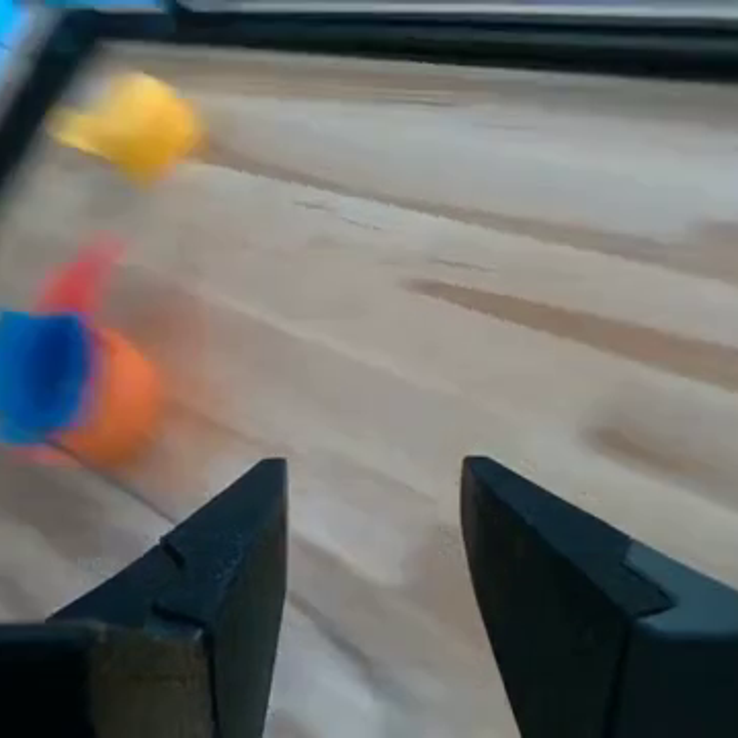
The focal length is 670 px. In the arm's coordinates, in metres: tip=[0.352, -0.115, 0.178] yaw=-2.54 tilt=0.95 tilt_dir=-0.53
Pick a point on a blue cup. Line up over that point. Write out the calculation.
Blue cup: at (35, 374)
Spot straight below the gripper: (597, 608)
Gap right in the image ~ -0.266 m
Gap up in the image ~ 0.133 m
Image right, in the arm's axes = (cos(yaw), sin(yaw)) = (cos(-2.54), sin(-2.54)) = (-0.824, -0.566)
Image up, in the arm's axes = (-sin(yaw), cos(yaw)) = (0.566, -0.824)
Move = gap right * image right + gap up * image up = -0.266 * (-0.824, -0.566) + 0.133 * (0.566, -0.824) = (0.294, 0.041) m
Goal = tip + move = (0.352, -0.115) + (0.294, 0.041) = (0.646, -0.074) m
Length of the move = sqrt(0.294**2 + 0.041**2) = 0.297 m
Lined up before moving (within 0.02 m)? 0.297 >= 0.02, so no
